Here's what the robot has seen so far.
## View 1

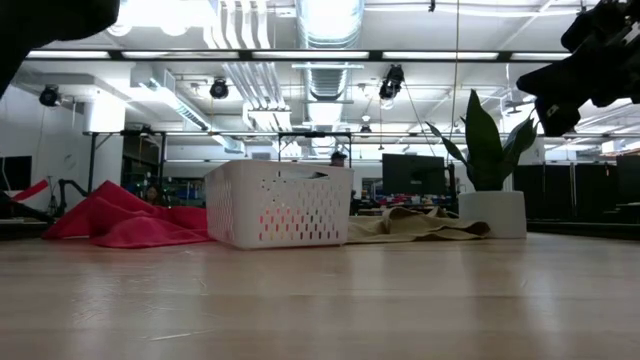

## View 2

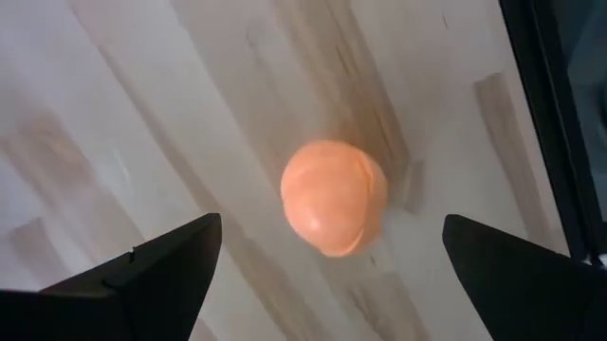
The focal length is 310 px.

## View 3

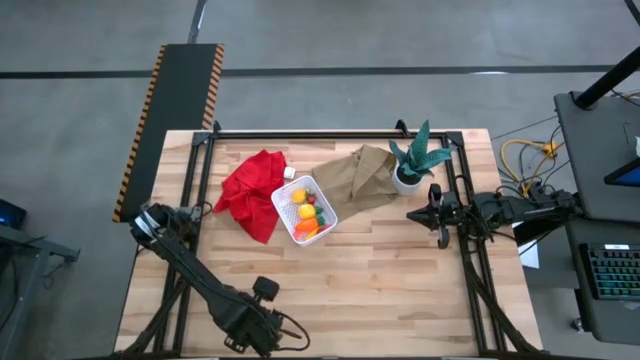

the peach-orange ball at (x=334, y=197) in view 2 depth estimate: 0.14 meters
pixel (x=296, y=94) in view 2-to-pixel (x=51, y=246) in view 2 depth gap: 0.03 meters
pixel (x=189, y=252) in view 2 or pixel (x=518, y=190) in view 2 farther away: pixel (x=518, y=190) in view 2
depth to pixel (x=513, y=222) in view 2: 0.19 meters
